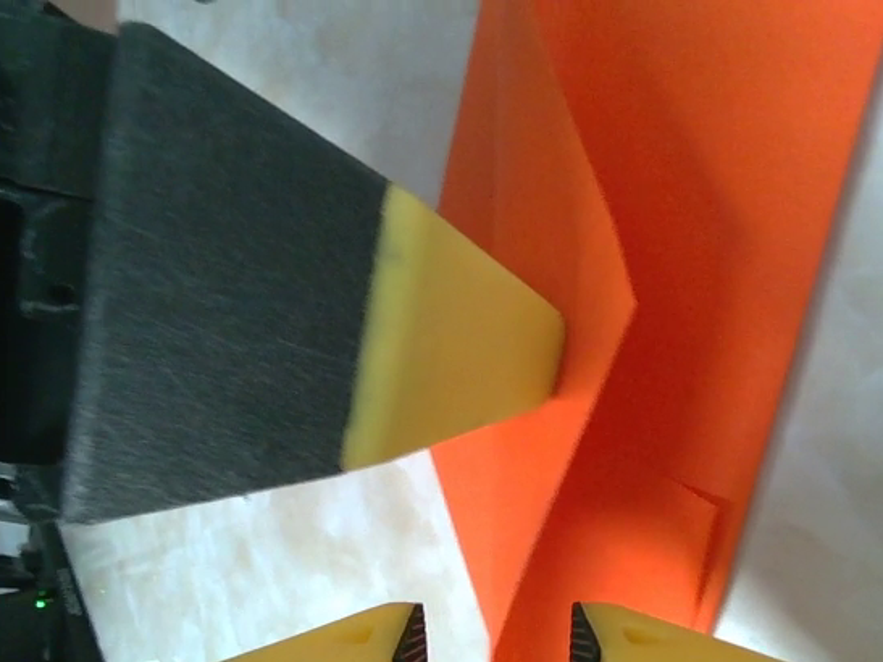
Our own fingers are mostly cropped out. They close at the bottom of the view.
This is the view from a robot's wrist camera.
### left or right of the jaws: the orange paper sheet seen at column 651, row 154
right

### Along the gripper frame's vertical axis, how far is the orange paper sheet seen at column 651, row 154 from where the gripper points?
0.061 m up

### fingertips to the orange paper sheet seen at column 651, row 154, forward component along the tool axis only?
about 0.058 m

